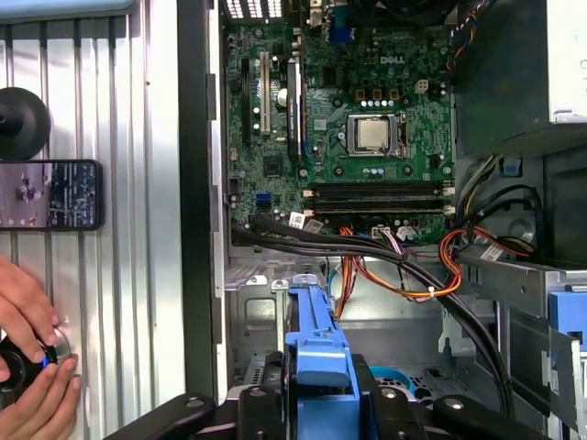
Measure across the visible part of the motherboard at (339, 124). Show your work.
Actual span ≈ 20.7 cm
Edge pixels: (339, 32), (339, 225)
Apparent span = 225 - 32 = 193 px
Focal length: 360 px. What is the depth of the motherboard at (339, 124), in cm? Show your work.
Depth = focal length × actual span / apparent span = 360 × 20.7 / 193 = 38.6 cm
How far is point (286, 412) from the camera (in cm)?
12.3
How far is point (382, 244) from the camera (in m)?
0.341
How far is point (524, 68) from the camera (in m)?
0.280
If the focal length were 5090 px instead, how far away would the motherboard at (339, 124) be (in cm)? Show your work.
Depth = focal length × actual span / apparent span = 5090 × 20.7 / 193 = 545.9 cm
